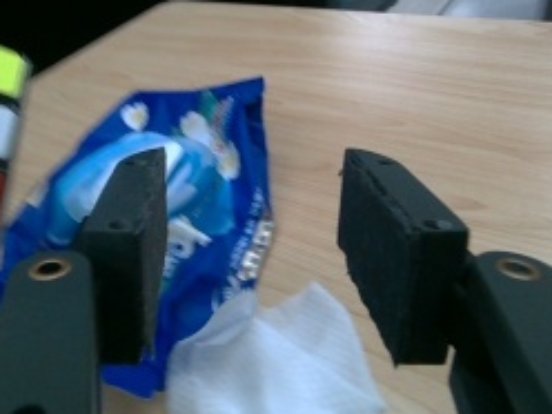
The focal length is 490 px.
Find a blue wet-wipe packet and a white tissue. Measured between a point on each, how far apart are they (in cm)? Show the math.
Blue wet-wipe packet: at (203, 123), depth ≈ 32.5 cm
White tissue: at (270, 368), depth ≈ 21.9 cm
Difference in the image plane ≈ 12.3 cm
Depth difference = 32.5 − 21.9 = 10.6 cm
Straight-line distance = √(difference in the image plane² + depth difference²) = √(12.3² + 10.6²) = 16.2 cm
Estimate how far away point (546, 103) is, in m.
0.33
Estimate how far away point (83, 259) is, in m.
0.07
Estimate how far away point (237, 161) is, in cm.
30.0
